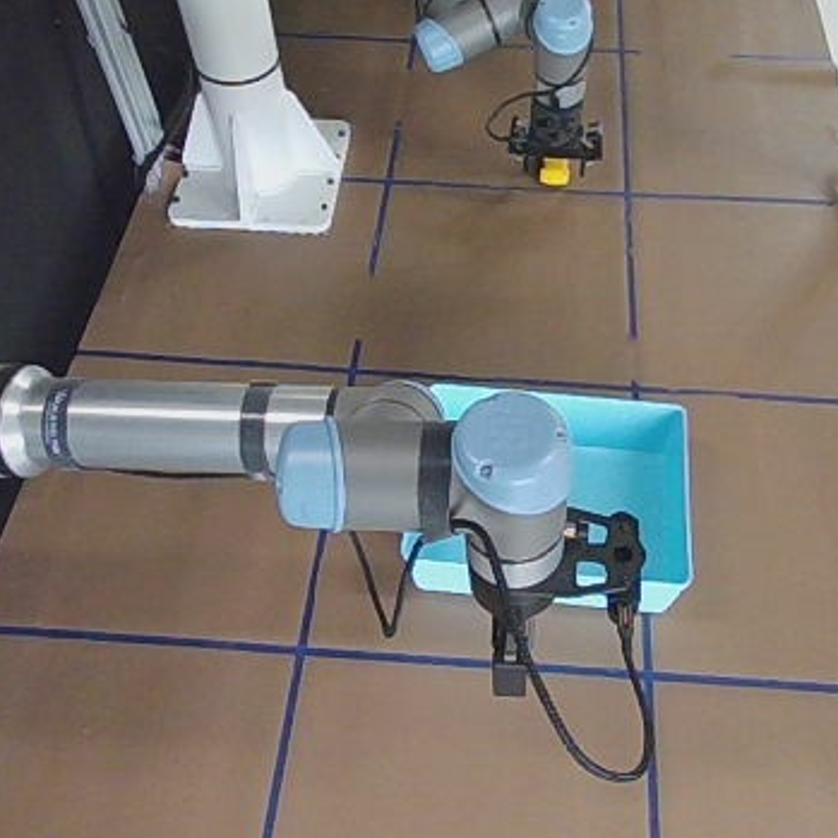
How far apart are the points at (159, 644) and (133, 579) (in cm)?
9.3
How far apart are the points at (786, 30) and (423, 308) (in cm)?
100.1
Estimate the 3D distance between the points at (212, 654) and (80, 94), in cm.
93.1
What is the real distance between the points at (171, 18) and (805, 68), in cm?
113.2
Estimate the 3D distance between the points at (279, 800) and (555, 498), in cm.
56.9
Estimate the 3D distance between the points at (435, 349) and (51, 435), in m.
0.634
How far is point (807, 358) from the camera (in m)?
1.270
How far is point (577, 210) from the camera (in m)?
1.444
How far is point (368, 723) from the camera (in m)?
0.978
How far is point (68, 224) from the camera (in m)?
1.428
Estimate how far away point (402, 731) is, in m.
0.974
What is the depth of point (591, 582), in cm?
65.7
